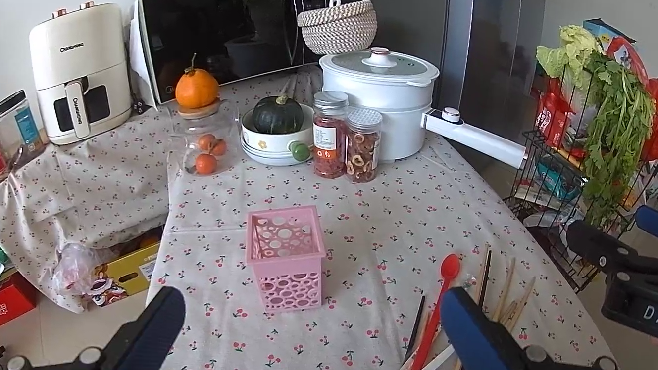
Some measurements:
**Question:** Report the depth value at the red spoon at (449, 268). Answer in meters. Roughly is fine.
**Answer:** ~0.38m.

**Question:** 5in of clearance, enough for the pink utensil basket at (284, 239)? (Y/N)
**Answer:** Y.

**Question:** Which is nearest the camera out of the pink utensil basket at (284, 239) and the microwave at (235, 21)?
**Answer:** The pink utensil basket.

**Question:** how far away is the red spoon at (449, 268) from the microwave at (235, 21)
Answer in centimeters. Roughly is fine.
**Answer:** ~63cm.

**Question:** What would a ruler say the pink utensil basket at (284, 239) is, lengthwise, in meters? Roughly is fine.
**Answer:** ~0.12m.

